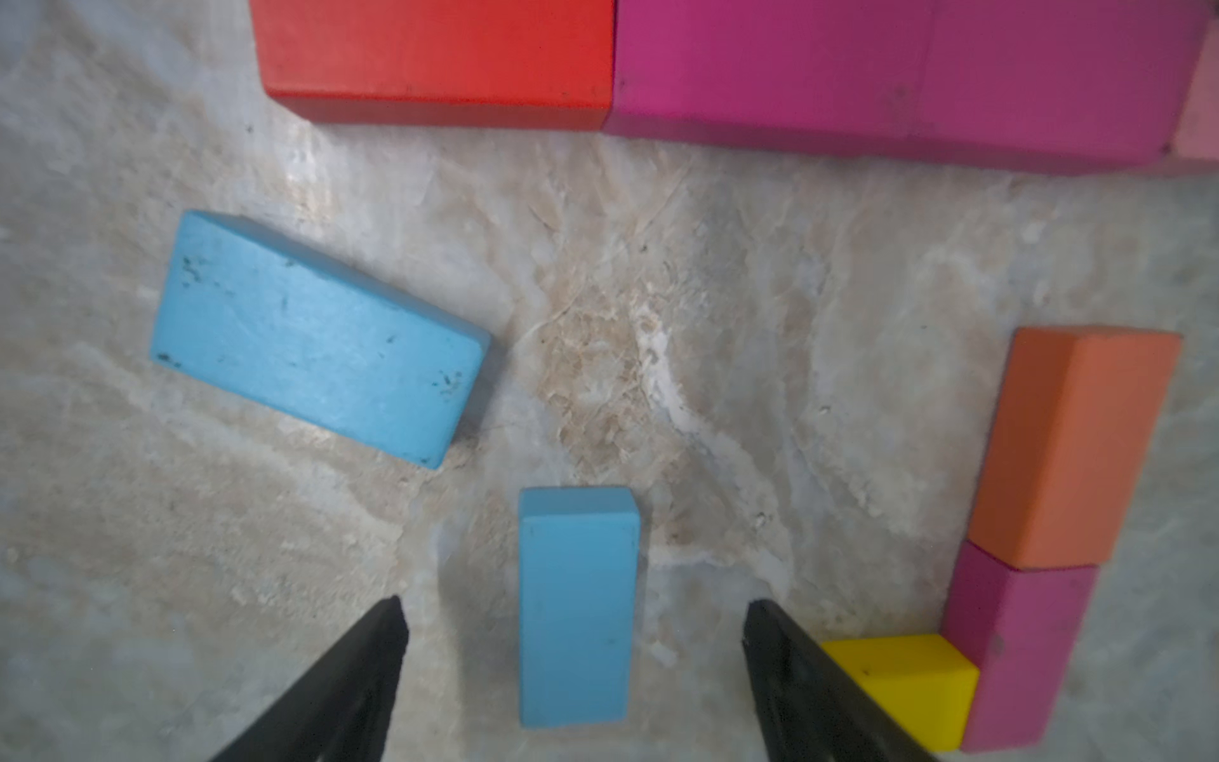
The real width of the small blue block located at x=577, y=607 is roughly 0.03m.
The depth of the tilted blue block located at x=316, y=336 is 0.08m.
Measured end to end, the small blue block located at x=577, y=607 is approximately 0.06m.
